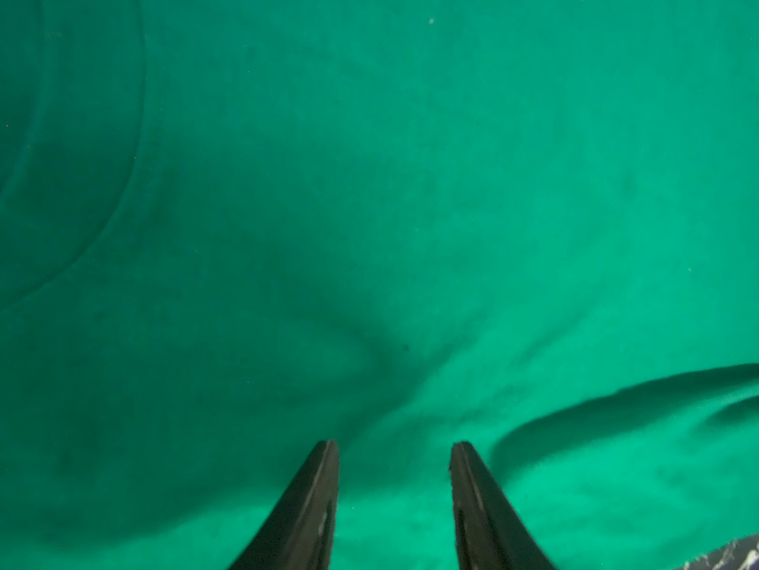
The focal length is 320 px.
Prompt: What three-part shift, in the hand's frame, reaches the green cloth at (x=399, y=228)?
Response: Right by 0.000 meters, up by 0.053 meters and forward by 0.043 meters

